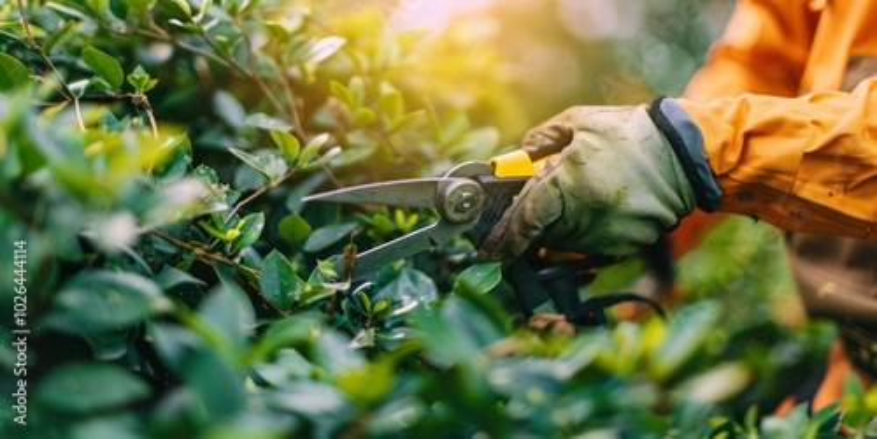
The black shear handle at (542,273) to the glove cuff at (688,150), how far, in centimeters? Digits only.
14.7

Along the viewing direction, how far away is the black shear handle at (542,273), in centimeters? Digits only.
100.2

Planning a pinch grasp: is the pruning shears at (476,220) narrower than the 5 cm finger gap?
No

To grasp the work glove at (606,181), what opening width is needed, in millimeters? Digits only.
118

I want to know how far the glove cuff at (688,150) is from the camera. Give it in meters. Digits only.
0.967

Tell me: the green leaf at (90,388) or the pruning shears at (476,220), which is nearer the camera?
green leaf

